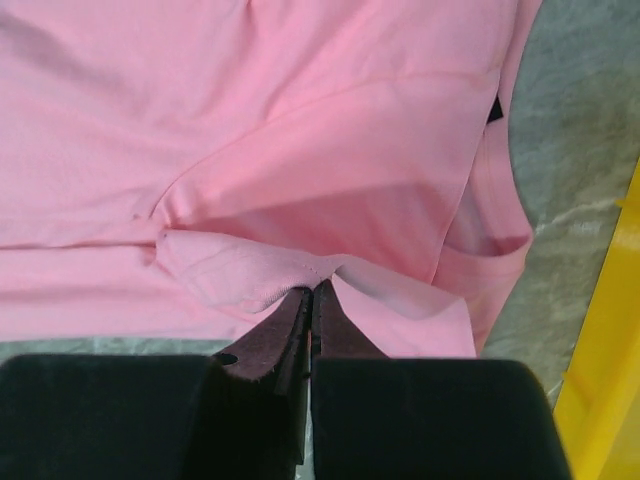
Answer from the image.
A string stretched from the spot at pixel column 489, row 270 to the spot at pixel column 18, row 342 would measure 359 mm.
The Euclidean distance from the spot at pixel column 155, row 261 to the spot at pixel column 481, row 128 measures 219 mm.
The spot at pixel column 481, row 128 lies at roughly 214 mm from the camera.
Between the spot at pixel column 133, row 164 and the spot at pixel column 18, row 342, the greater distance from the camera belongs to the spot at pixel column 18, row 342.
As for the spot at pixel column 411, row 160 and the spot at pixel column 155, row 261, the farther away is the spot at pixel column 155, row 261.
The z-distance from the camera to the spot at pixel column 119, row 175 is 242 mm.
